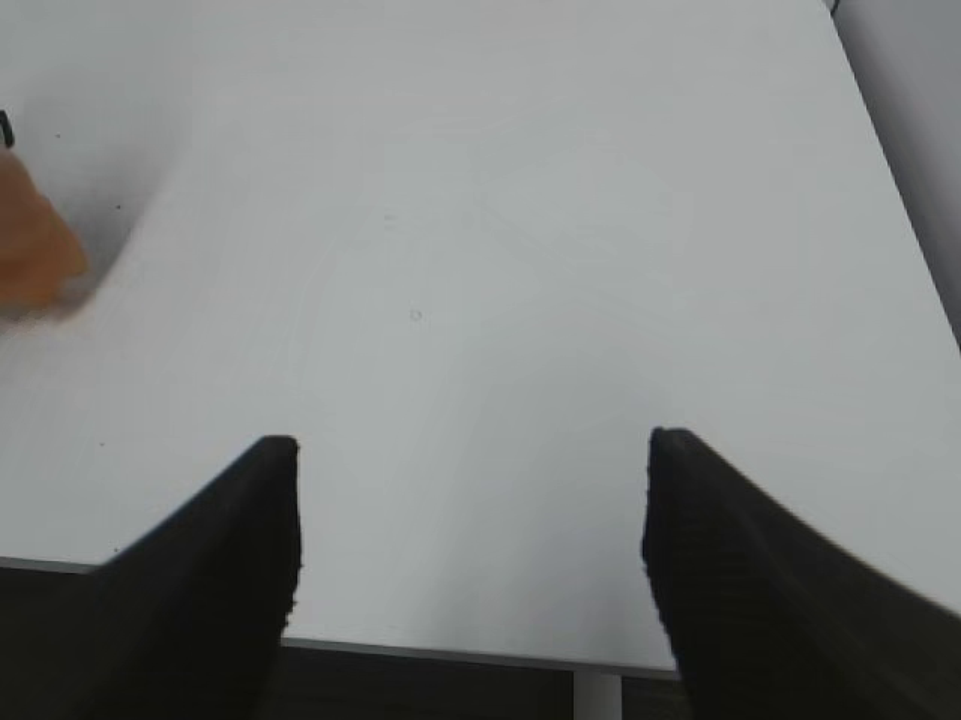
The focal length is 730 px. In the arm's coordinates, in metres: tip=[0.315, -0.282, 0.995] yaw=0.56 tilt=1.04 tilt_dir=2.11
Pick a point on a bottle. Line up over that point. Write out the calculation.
Bottle: pixel (33, 248)
Where the gripper would land: (456, 709)
Gap right in the image ≈ -0.212 m
Gap up in the image ≈ 0.206 m
Image right, in the arm's axes = (cos(yaw), sin(yaw)) = (cos(0.56), sin(0.56)) = (0.847, 0.531)
Image up, in the arm's axes = (-sin(yaw), cos(yaw)) = (-0.531, 0.847)
Move = gap right * image right + gap up * image up = -0.212 * (0.847, 0.531) + 0.206 * (-0.531, 0.847) = (-0.289, 0.062) m
Goal = tip + move = (0.315, -0.282) + (-0.289, 0.062) = (0.026, -0.220) m
Distance to move = sqrt((-0.289)^2 + 0.062^2) = 0.296 m
Already lined up (within 0.02 m)? 0.296 >= 0.02, so no
